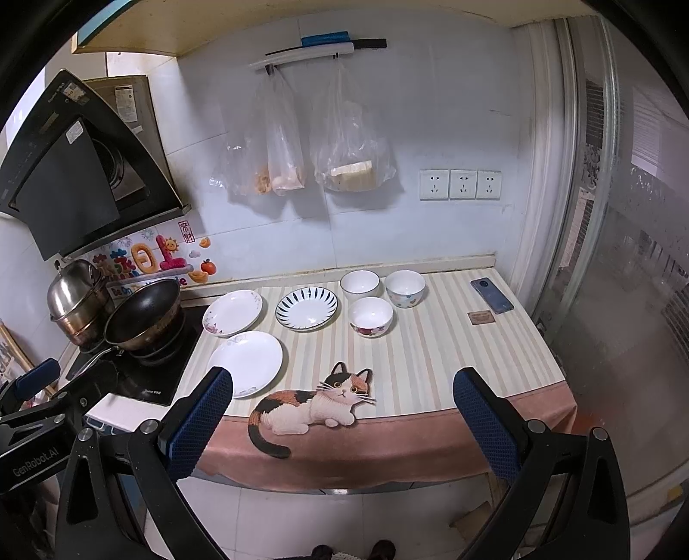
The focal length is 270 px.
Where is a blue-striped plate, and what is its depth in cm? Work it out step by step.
Position in the image: (307, 308)
Endpoints: (274, 316), (339, 303)
Size in the image = √((339 − 274)² + (316 − 303)²) = 66 px
Real size ≈ 19.1 cm
Distance from the camera = focal length × real size / size in the image = 270 × 19.1 / 66 = 78.1 cm
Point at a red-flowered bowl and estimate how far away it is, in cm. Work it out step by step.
Position in the image: (371, 316)
Endpoints: (349, 317), (393, 317)
Size in the image = 393 − 349 = 44 px
Real size ≈ 11.5 cm
Distance from the camera = focal length × real size / size in the image = 270 × 11.5 / 44 = 70.6 cm
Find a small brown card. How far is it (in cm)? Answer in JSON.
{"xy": [479, 318], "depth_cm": 67.2}
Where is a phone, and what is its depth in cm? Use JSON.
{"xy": [492, 295], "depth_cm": 72.7}
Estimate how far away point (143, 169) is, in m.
0.492
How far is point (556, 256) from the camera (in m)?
0.611
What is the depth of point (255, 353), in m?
0.672
